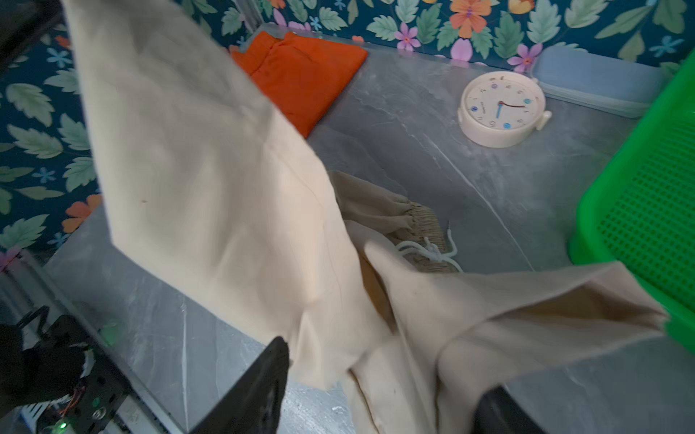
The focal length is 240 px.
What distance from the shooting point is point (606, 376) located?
0.880 ft

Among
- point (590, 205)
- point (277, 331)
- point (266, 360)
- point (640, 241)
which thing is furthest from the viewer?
point (640, 241)

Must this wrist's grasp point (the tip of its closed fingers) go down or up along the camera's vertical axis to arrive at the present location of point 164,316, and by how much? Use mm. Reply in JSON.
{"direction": "down", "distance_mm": 110}

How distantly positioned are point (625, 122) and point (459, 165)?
0.862 ft

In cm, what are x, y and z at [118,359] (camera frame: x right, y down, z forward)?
(-37.7, 21.5, 37.0)

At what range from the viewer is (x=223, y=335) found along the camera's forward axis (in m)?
0.358

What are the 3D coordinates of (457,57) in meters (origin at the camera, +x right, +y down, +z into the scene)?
(0.198, -0.304, 0.516)

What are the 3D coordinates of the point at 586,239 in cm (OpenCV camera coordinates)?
(22.1, 2.9, 24.0)

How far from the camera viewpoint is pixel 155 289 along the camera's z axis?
0.408 meters

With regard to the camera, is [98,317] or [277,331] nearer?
[277,331]

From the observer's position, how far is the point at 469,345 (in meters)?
0.086

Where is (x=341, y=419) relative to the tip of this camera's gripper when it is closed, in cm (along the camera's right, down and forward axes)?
(-2.7, 18.8, 19.8)

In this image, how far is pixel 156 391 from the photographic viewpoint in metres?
0.343

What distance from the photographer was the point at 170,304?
392 mm

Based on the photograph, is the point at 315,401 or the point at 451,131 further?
the point at 451,131

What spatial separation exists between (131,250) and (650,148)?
557mm

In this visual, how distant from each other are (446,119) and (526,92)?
0.127 meters

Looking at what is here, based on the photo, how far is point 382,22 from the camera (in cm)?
54.0

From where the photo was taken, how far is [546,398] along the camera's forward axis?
0.885 ft

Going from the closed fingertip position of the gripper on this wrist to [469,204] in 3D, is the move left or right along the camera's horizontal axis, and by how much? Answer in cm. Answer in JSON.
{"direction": "right", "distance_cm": 16.2}

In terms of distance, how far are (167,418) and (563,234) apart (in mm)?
586

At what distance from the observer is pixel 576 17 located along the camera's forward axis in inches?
14.87

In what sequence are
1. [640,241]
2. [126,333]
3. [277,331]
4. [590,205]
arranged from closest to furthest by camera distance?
[277,331] < [590,205] < [640,241] < [126,333]

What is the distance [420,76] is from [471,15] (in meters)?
0.125

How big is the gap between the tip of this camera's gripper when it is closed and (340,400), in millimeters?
270

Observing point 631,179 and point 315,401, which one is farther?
point 631,179

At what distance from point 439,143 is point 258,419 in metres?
0.423
